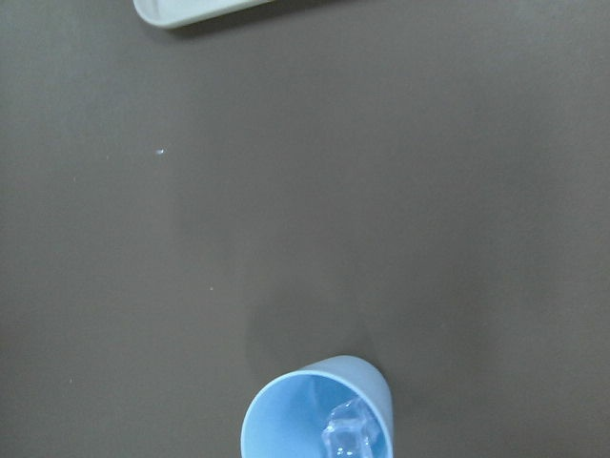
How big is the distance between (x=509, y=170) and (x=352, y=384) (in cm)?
16.1

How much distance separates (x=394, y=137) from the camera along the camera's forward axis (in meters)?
0.293

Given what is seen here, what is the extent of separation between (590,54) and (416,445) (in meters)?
0.259

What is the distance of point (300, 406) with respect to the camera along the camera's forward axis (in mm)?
278

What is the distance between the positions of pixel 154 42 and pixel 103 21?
0.195 ft

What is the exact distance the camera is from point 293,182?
31.3 cm

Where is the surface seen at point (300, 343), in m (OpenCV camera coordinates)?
(-0.004, 0.079, 0.304)

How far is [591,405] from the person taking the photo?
0.814ft

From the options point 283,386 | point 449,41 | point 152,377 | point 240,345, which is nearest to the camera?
point 283,386

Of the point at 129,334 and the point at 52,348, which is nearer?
the point at 129,334

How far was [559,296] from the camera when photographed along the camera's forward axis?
0.257 meters

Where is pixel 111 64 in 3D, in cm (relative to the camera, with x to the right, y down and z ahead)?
(-16.3, -13.7, 37.0)

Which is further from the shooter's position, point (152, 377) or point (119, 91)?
point (119, 91)

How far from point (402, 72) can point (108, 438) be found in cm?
35.4

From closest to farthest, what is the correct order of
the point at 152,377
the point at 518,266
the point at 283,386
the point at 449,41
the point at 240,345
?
the point at 283,386 < the point at 518,266 < the point at 449,41 < the point at 240,345 < the point at 152,377

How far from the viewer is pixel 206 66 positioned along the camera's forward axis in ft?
1.120

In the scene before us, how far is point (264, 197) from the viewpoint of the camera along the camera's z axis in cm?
31.9

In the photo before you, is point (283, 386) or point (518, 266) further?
point (518, 266)

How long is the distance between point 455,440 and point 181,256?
22.6 centimetres

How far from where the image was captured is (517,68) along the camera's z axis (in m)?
0.272

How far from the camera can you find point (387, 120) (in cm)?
29.5

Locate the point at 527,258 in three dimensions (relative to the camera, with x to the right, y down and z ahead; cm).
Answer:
(13.2, 1.8, 26.3)

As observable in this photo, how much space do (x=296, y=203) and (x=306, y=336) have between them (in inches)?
3.63
